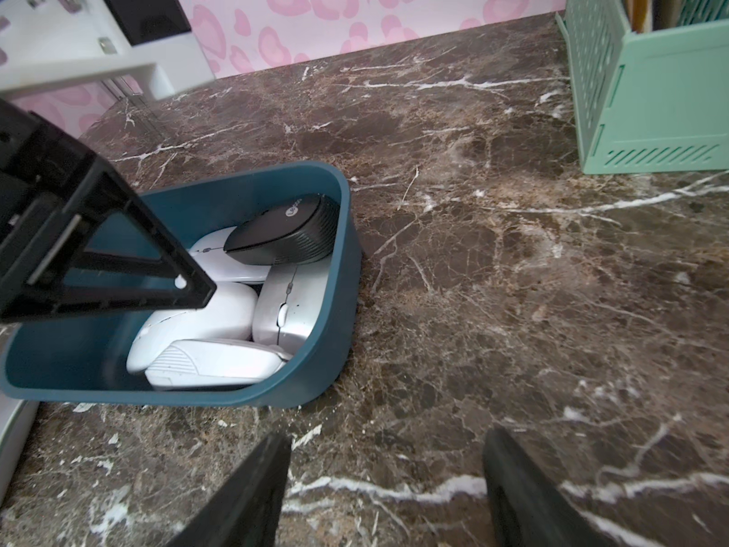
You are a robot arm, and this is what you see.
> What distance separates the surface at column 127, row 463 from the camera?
22.5 cm
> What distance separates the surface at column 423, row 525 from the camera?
15.4 cm
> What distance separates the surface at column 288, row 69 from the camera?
50.9 cm
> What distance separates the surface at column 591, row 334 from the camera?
17.3 cm
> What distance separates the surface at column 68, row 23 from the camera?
12.5 cm
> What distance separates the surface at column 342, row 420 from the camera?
19.3 cm
